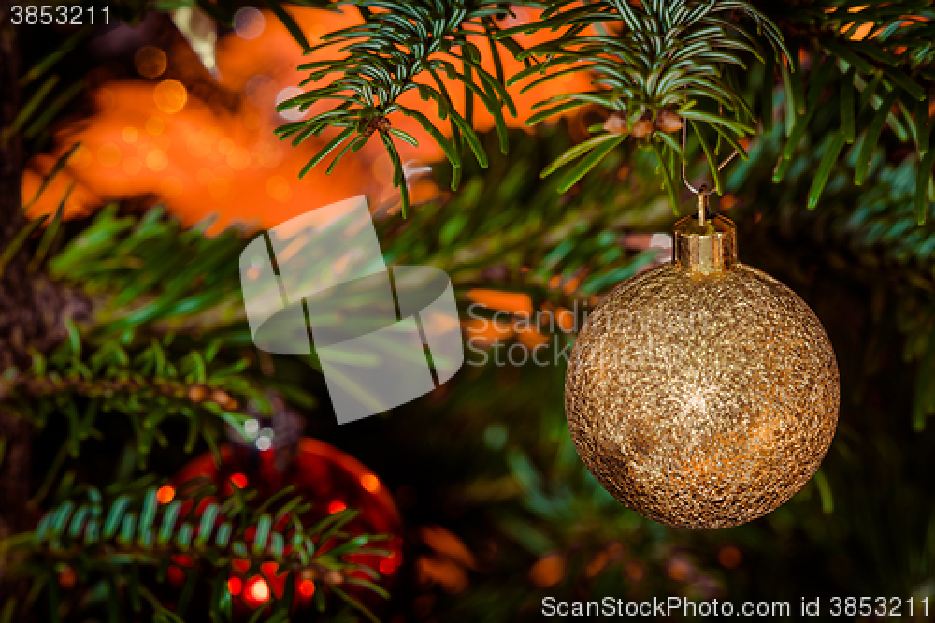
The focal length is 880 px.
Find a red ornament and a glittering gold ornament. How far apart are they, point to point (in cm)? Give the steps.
Red ornament: pixel (316, 489), depth ≈ 25.6 cm
Glittering gold ornament: pixel (704, 386), depth ≈ 16.0 cm
Offset in the image plane ≈ 9.4 cm
Depth offset = 25.6 − 16.0 = 9.6 cm
Distance = √(offset in the image plane² + depth offset²) = √(9.4² + 9.6²) = 13.4 cm
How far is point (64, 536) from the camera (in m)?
0.230
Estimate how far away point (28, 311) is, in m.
0.231
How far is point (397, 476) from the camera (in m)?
0.327
